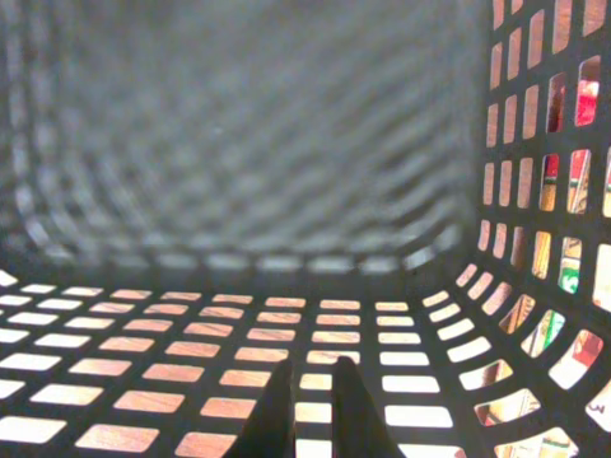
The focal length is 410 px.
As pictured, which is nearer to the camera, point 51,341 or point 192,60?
point 51,341

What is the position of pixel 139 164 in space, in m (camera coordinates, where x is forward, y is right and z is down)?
(0.306, -0.121, -0.047)

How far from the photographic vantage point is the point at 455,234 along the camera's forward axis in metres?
0.280

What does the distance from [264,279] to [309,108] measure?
0.125m

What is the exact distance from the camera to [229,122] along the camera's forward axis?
0.294 m

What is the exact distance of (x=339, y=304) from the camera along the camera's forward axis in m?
0.285

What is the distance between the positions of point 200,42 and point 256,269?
0.165m

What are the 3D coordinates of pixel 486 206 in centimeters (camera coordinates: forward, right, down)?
(26.5, 11.9, -1.5)

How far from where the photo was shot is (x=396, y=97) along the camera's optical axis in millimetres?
277

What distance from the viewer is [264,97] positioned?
0.289m

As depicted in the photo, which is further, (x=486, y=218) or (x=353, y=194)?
(x=353, y=194)

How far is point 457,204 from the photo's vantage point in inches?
10.95

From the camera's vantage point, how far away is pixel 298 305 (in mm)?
285

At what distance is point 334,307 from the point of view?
0.919 ft

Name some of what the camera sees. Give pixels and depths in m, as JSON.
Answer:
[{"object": "lattice wall", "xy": [107, 381], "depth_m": 0.194}]

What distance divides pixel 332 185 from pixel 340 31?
10.4cm

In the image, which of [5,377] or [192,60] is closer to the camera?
[5,377]

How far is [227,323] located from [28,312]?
0.430 ft
